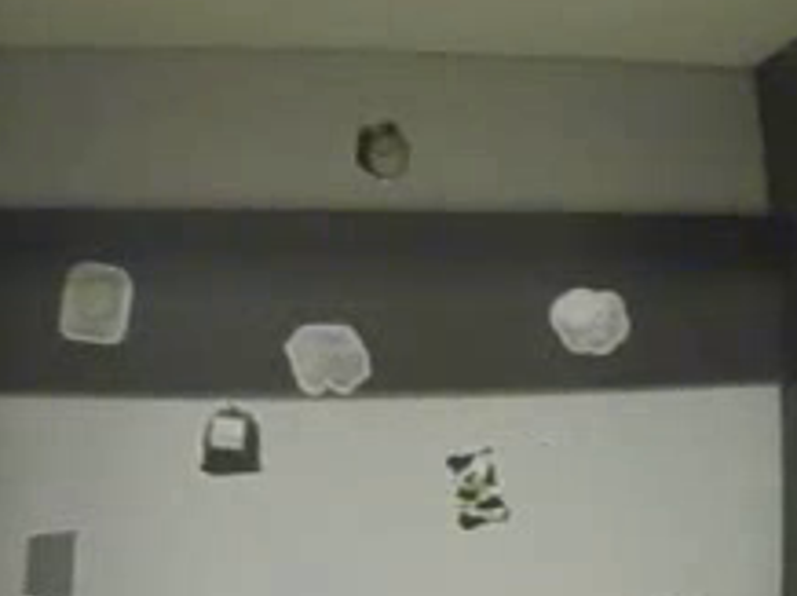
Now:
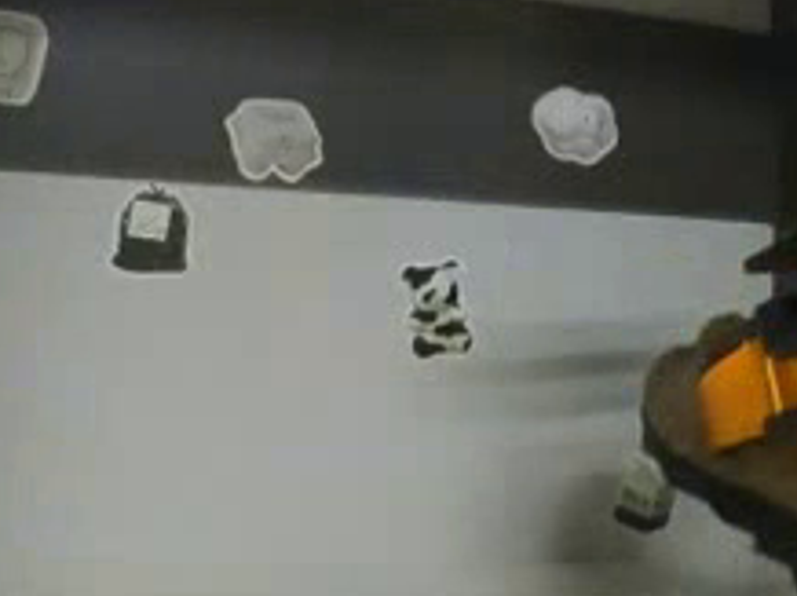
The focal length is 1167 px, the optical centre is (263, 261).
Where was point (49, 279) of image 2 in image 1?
[147, 484]
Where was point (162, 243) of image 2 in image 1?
[240, 450]
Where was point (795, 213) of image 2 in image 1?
[795, 376]
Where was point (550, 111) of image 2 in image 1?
[566, 310]
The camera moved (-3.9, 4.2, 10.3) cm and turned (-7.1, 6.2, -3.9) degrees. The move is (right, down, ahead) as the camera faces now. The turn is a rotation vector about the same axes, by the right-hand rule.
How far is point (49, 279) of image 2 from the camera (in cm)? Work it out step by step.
In image 1: (147, 484)
Lens distortion: too large to triangulate
Depth by eye ≈ 51.4 cm
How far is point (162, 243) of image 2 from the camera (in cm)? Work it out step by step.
In image 1: (240, 450)
Lens distortion: too large to triangulate
Depth by eye ≈ 52.3 cm
